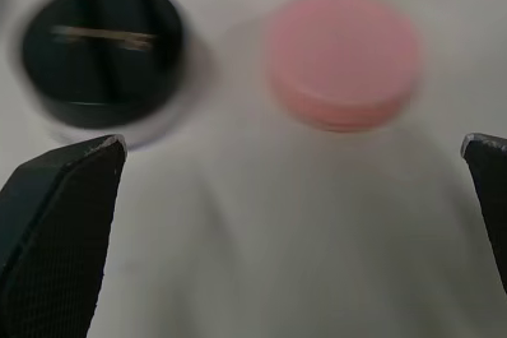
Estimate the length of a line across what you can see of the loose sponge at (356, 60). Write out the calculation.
Actual size ≈ 4.9 cm
Endpoints: (264, 60), (421, 60)
Size in the image = 421 - 264 = 157 px
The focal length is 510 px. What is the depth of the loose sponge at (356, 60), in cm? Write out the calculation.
Distance = focal length · actual size / size in the image = 510 · 4.9 / 157 = 15.9 cm
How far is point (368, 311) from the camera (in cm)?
11.7
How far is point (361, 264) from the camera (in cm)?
12.5
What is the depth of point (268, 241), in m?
0.131
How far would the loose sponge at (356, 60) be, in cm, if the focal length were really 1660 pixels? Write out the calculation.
Distance = focal length · actual size / size in the image = 1660 · 4.9 / 157 = 51.8 cm
